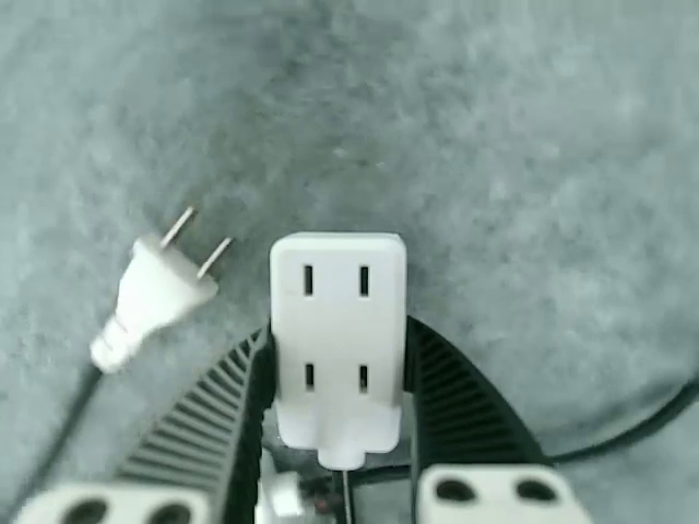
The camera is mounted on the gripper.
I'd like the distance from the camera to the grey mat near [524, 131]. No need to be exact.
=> The estimated depth of the grey mat near [524, 131] from the camera is 5 inches.
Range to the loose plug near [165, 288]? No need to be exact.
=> Along the camera's viewing axis, the loose plug near [165, 288] is 6 inches out.
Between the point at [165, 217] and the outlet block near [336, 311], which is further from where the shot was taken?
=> Looking at the outlet block near [336, 311] and the point at [165, 217], the one further back is the point at [165, 217].
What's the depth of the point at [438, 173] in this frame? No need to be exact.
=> Looking through the camera, the point at [438, 173] is about 5 inches away.
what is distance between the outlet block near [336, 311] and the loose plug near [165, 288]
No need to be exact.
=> The distance from the outlet block near [336, 311] to the loose plug near [165, 288] is 2 inches.
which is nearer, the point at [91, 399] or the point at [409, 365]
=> Of the point at [91, 399] and the point at [409, 365], nearest the camera position is the point at [409, 365].
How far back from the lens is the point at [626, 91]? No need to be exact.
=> From the viewpoint of this photo, the point at [626, 91] is 5 inches away.
